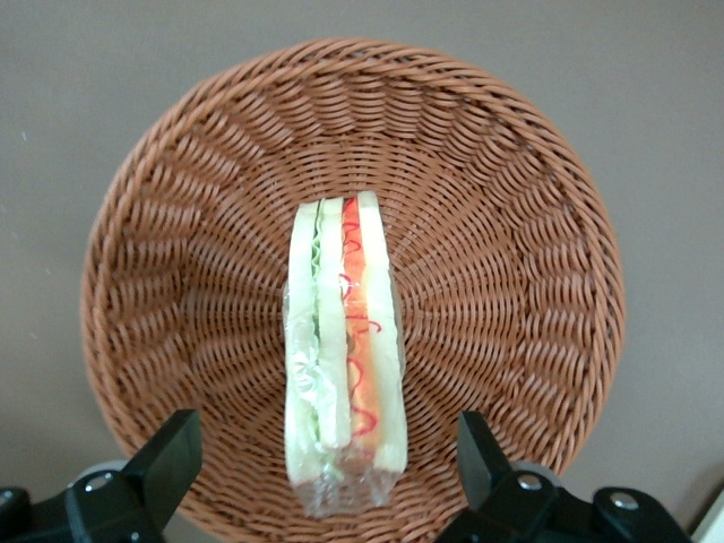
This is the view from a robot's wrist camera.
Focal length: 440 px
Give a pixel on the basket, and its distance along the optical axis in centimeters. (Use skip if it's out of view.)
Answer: (498,226), 28 cm
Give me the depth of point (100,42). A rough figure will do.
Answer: Approximately 27 cm.
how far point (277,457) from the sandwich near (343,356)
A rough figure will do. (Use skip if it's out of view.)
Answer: Approximately 14 cm.
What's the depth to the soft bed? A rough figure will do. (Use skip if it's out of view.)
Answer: skip
